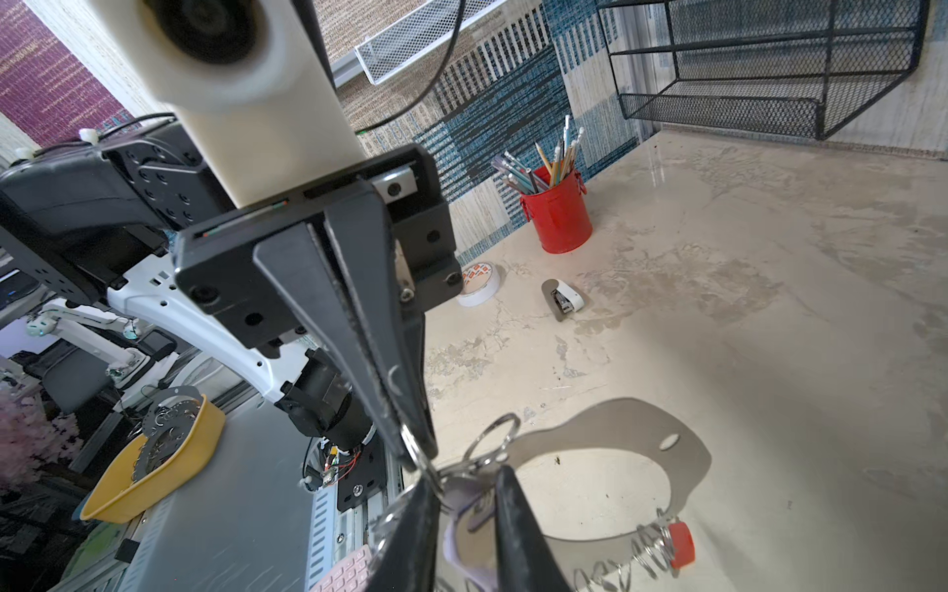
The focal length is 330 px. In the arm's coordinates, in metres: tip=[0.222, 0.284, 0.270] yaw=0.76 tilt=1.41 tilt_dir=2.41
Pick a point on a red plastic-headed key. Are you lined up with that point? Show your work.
Red plastic-headed key: pixel (679, 542)
Spot straight below the gripper: below the picture
Offset right in the picture ≈ 0.052 m
Offset up in the picture ≈ 0.052 m
Picture right, in the arm's axes = (cos(yaw), sin(yaw)) = (cos(0.76), sin(0.76)) = (0.725, 0.689)
Picture up, in the arm's axes = (-sin(yaw), cos(yaw)) = (-0.689, 0.725)
Move = offset right × picture right + offset up × picture up = 0.052 × (0.725, 0.689) + 0.052 × (-0.689, 0.725) = (0.002, 0.074) m
New position = tip + move = (0.222, 0.284) + (0.002, 0.074) = (0.224, 0.358) m
Length of the move = √(0.002² + 0.074²) = 0.074 m
Lined up (within 0.02 m)? 0.074 ≥ 0.02, so no
